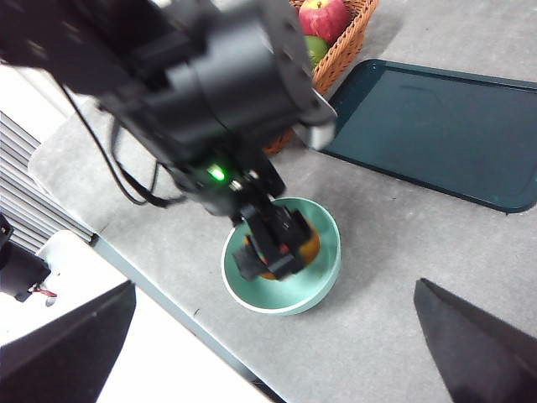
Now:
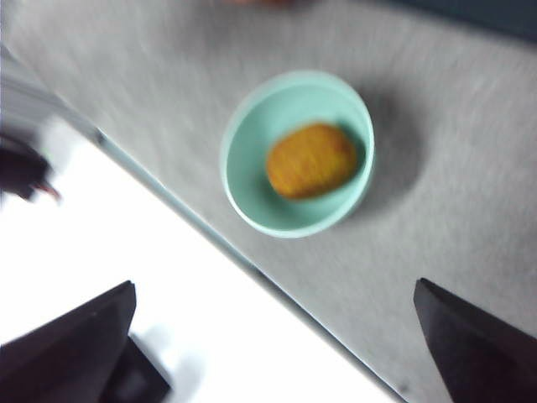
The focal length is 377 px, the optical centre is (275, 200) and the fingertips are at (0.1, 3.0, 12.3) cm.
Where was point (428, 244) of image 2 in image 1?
[382, 331]
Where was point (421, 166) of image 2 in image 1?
[374, 270]
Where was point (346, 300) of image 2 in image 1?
[317, 382]
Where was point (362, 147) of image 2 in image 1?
[332, 250]
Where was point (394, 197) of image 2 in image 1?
[355, 293]
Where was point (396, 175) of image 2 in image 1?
[355, 276]
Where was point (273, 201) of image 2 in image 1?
[253, 282]
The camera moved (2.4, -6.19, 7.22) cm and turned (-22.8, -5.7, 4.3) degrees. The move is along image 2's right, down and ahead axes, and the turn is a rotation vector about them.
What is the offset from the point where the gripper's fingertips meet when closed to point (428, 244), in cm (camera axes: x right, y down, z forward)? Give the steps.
Match in image 1: (382, 331)
Lens distortion: small
Corrected for the turn = (382, 331) rotated by (22.8, 5.7, -4.3) degrees = (421, 168)
Disparity in y = 168 - 244 = -76 px
Pixels from centre = 168 - 200 = -32 px
Depth = (focal length × move down - pixels from centre × move ahead) / disparity = (377 × (-6.19) - (-32) × 7.22) / (-76) = (-2333.63 - (-231.04)) / (-76) = -2102.59 / (-76) = 27.7 cm
Right of the camera = (x - centre x) × depth / focal length = (428 - 275) × 27.7 / 377 = 11.2 cm
Down from the camera = (y - centre y) × depth / focal length = (244 - 200) × 27.7 / 377 = 3.2 cm
Offset = (right, down, depth) - fingertips = (11.2, 3.2, 27.7) - (0.1, 3.0, 12.3) = (11.1, 0.2, 15.4) cm
Would the fingertips close on that exact spot? no
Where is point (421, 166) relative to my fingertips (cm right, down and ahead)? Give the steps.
Match in image 1: (374, 270)
Lens distortion: small
Corrected for the turn = (374, 270) rotated by (22.8, 5.7, -4.3) degrees = (416, 108)
Disparity in y = 108 - 166 = -58 px
Pixels from centre = 108 - 200 = -92 px
Depth = (focal length × move down - pixels from centre × move ahead) / disparity = (377 × (-6.19) - (-92) × 7.22) / (-58) = (-2333.63 - (-664.24)) / (-58) = -1669.39 / (-58) = 28.8 cm
Right of the camera = (x - centre x) × depth / focal length = (421 - 275) × 28.8 / 377 = 11.2 cm
Down from the camera = (y - centre y) × depth / focal length = (166 - 200) × 28.8 / 377 = -2.6 cm
Offset = (right, down, depth) - fingertips = (11.2, -2.6, 28.8) - (0.1, 3.0, 12.3) = (11.1, -5.6, 16.5) cm
Would the fingertips close on that exact spot? no
